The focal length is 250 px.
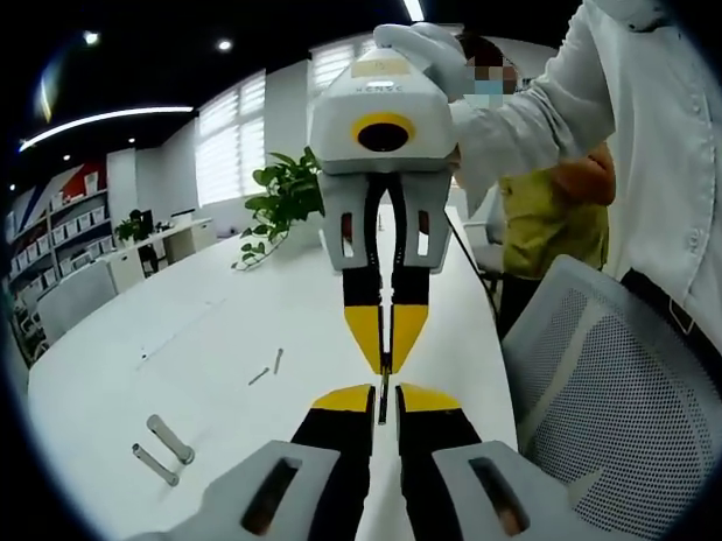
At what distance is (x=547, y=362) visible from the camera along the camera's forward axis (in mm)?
217

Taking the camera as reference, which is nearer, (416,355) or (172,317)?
(416,355)

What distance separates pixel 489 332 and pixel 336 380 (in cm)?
24.0

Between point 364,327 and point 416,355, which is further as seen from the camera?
point 416,355

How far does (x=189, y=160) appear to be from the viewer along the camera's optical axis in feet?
10.299

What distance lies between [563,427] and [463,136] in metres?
0.300

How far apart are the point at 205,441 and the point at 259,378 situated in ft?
0.395

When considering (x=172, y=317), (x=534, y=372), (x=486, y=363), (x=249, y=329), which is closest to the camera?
(x=534, y=372)

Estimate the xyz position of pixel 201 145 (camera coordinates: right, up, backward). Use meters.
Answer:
(-2.635, 2.032, -2.996)

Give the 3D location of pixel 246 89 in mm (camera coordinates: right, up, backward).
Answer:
(-1646, 2513, -2458)

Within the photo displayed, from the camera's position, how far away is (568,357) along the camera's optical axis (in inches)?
7.39

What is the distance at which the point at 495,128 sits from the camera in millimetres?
180

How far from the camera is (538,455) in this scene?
0.493 ft

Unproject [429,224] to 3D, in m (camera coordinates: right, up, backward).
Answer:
(0.040, 0.027, -0.140)

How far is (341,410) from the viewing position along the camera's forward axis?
7.9 cm

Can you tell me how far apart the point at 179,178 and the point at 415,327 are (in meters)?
4.965

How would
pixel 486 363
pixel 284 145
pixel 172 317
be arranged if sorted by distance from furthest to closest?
pixel 284 145
pixel 172 317
pixel 486 363

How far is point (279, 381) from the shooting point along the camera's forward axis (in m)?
0.283

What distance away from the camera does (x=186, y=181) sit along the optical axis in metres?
3.295

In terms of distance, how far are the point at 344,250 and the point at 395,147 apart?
0.068 meters

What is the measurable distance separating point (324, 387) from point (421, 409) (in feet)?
0.725

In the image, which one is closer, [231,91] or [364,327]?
[364,327]

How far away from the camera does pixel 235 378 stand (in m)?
0.285
